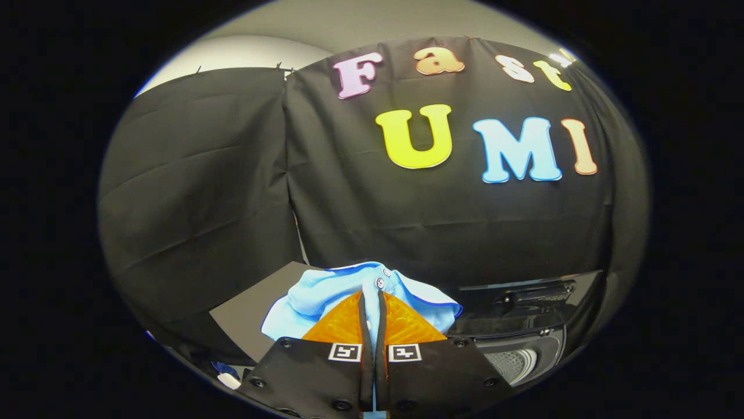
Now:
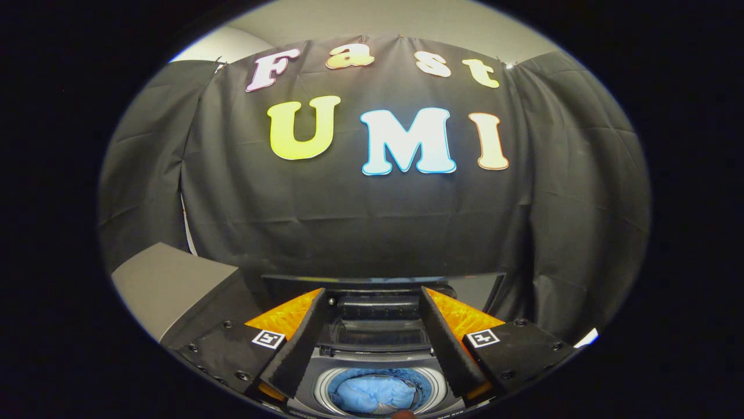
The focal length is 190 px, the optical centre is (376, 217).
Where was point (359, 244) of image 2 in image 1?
[481, 247]
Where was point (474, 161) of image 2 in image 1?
[572, 167]
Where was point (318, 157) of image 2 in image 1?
[439, 166]
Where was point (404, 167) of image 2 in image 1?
[520, 176]
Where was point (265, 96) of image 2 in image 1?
[366, 104]
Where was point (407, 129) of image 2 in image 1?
[517, 138]
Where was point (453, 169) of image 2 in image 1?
[560, 176]
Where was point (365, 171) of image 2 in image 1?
[485, 179]
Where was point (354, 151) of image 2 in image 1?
[473, 159]
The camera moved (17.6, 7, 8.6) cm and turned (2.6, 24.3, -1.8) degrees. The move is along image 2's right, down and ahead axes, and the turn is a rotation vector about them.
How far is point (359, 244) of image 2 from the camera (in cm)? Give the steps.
Match in image 1: (481, 247)
Lens distortion: too large to triangulate
Depth ~ 74.3 cm
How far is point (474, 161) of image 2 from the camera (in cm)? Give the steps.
Match in image 1: (572, 167)
Lens distortion: too large to triangulate
Depth ~ 65.6 cm
